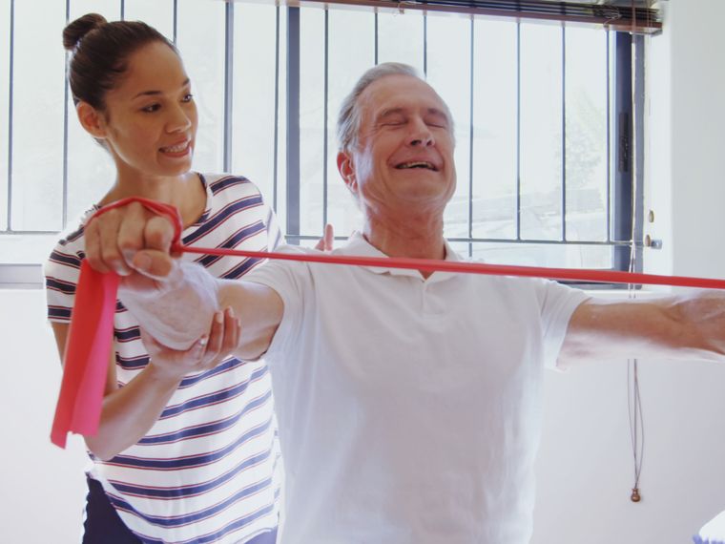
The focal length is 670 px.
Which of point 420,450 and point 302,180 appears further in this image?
point 302,180

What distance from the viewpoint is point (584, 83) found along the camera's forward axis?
2667 mm

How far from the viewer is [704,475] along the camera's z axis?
2.53 meters

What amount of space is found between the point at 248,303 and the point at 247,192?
40 centimetres

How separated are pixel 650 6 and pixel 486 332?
79.4 inches

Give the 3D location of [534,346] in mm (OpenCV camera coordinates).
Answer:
(270, 118, 1075)

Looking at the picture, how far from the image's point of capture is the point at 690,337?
3.48 ft

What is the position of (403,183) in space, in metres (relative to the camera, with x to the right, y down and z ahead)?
(0.07, -0.15, 1.12)

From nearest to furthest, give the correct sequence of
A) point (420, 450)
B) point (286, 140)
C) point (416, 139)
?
point (420, 450), point (416, 139), point (286, 140)

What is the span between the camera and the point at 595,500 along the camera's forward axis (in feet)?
8.09

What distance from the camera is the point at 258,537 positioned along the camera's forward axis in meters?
1.25

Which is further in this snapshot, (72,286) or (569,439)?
(569,439)

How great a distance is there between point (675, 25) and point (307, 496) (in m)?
2.27

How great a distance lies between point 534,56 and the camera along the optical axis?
261cm

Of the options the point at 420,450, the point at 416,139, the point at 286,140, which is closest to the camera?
the point at 420,450

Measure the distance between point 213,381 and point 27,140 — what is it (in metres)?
1.52

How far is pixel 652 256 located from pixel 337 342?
6.38 feet

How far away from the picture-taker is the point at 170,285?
0.73m

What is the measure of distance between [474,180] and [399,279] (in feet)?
5.21

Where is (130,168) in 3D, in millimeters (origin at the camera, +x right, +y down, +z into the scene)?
(-401, -178, 1146)

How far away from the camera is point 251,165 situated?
241 cm

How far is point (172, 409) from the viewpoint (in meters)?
1.14

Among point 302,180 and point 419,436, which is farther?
point 302,180
